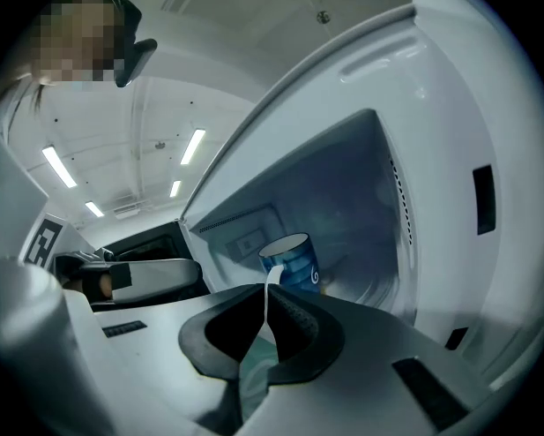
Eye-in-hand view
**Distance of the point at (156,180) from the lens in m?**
3.66 m

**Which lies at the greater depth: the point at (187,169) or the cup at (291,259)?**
the point at (187,169)

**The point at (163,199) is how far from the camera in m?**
4.28 m

